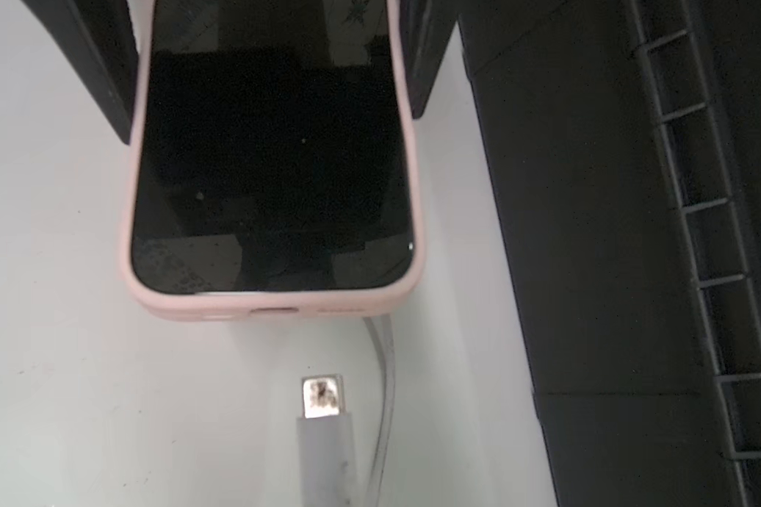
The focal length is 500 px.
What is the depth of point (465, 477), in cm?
25.4
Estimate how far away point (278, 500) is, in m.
0.206
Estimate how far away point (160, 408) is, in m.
0.188
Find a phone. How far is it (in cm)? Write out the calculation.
Pixel: (275, 176)
Edges: (136, 100), (408, 100)
Size in pixels = 408 - 136 = 272 px
Actual size ~ 6.4 cm
Distance = focal length * actual size / size in pixels = 500 * 6.4 / 272 = 11.8 cm
